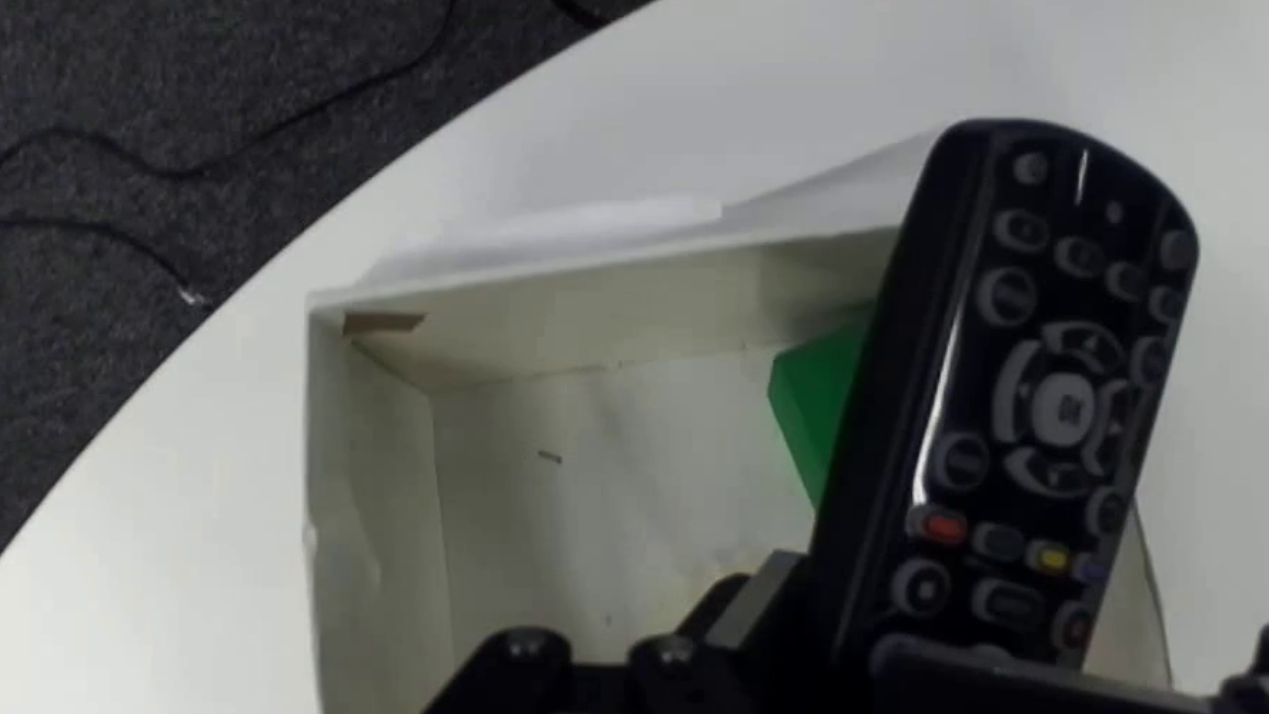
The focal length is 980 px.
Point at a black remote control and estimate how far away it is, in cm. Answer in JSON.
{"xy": [1019, 340], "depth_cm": 15.4}
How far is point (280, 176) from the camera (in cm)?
115.3
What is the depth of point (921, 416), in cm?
15.3
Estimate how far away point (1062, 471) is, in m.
0.155
